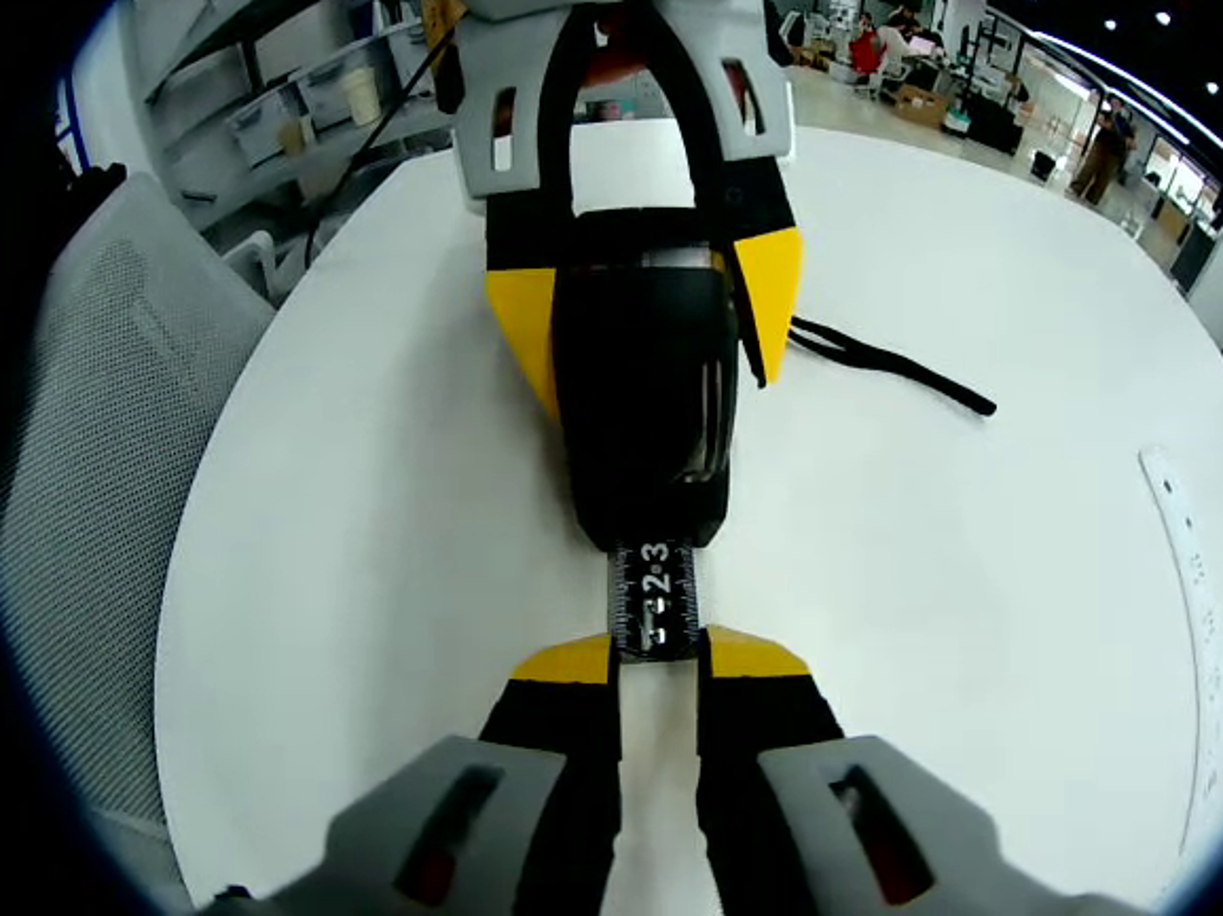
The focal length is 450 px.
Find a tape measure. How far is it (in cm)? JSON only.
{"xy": [654, 614], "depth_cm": 11.8}
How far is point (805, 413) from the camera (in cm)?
17.0
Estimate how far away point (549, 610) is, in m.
0.127
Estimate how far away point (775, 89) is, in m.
0.100
